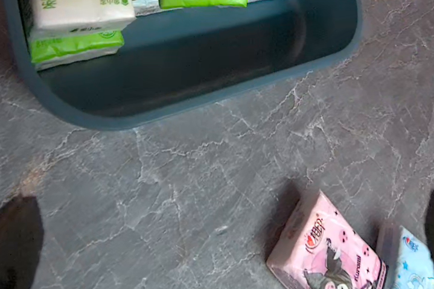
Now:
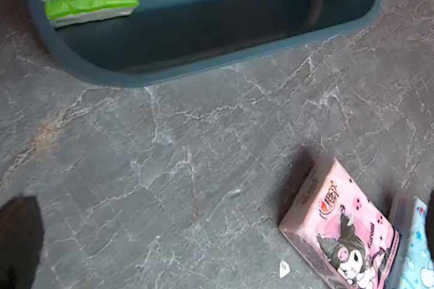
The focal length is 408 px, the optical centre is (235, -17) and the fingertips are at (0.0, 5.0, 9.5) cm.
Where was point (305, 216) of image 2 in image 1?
[291, 251]
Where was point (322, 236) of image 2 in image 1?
[308, 271]
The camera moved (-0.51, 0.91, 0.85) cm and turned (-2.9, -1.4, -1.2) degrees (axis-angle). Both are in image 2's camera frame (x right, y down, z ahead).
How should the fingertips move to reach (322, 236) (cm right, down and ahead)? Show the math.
In image 1: (308, 271)
Lens distortion: small, but non-square pixels can throw off triangulation
Estimated depth ≈ 25.2 cm
Right of the camera ≈ 5.4 cm
Down from the camera ≈ 14.7 cm
Offset = (right, down, depth) - fingertips = (5.4, 14.7, 25.2) - (0.0, 5.0, 9.5) = (5.4, 9.7, 15.7) cm
Between the fingers? no
